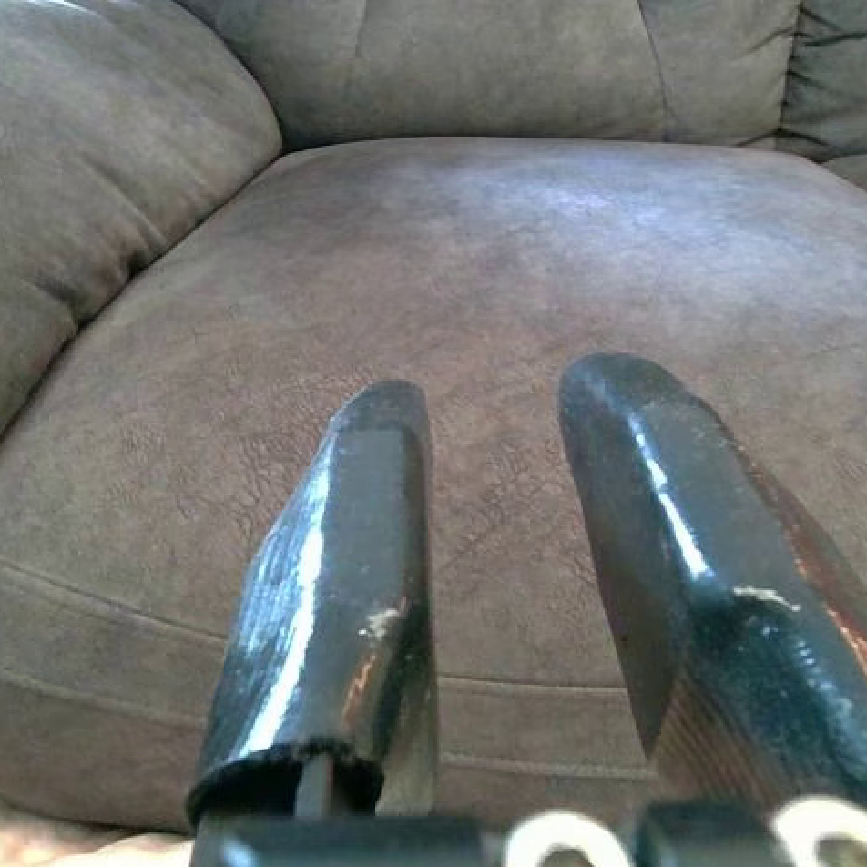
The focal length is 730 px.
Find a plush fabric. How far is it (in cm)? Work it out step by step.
Pixel: (676, 71)
Edge pixels: (254, 73), (784, 73)
Apparent span = 784 − 254 = 530 px
Actual span ≈ 45.8 cm
Distance = focal length × actual span / apparent span = 730 × 45.8 / 530 = 63.1 cm
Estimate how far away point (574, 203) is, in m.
0.437
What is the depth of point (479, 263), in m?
0.374
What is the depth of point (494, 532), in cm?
27.5
